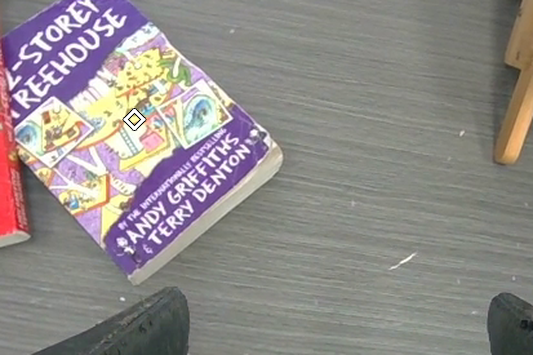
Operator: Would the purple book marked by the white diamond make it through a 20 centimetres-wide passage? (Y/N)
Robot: Y
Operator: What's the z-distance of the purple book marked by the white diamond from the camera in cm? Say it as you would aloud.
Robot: thirty-eight centimetres
